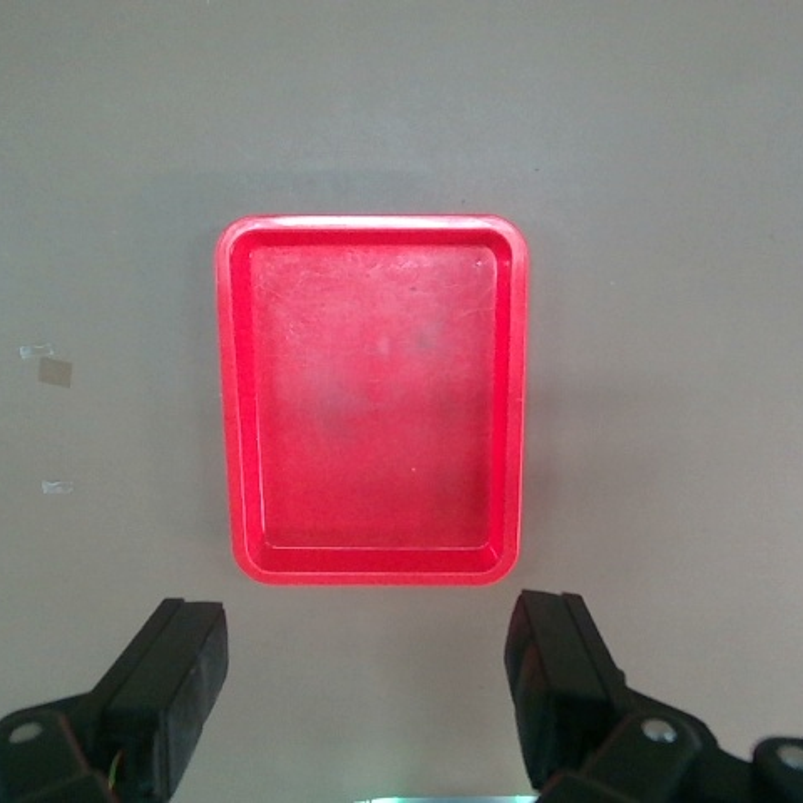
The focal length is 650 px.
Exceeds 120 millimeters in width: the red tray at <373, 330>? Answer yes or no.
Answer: yes
